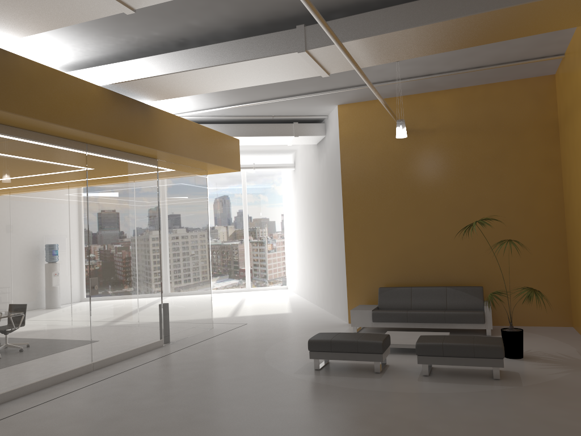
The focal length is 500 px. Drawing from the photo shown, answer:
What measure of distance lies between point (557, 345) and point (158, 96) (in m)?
7.10

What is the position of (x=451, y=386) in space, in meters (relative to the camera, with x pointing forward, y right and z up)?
(5.69, 1.82, -1.91)

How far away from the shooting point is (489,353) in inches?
231

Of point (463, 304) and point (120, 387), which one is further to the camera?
point (463, 304)

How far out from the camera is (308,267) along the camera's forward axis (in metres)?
14.2

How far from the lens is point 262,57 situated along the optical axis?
627cm

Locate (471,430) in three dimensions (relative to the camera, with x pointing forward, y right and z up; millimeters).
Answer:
(4419, 1587, -1861)

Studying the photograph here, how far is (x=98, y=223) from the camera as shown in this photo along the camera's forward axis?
748 centimetres

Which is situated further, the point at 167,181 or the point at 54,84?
the point at 167,181

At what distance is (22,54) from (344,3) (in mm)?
4533

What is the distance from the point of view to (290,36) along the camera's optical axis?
20.1 feet

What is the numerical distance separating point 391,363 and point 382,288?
2899mm

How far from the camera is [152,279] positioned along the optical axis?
8.63 meters

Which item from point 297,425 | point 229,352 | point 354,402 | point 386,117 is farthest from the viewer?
point 386,117

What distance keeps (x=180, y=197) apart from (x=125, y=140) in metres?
2.33

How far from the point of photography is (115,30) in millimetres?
6397

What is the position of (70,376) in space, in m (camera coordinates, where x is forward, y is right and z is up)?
(6.81, -2.97, -2.14)

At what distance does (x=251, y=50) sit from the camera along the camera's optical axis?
632 cm

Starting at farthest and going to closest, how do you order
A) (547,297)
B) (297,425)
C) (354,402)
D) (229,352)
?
1. (547,297)
2. (229,352)
3. (354,402)
4. (297,425)

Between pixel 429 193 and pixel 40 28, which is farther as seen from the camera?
pixel 429 193

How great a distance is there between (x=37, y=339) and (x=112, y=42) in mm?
3990

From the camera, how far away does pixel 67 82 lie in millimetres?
6399

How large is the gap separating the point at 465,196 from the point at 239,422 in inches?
254
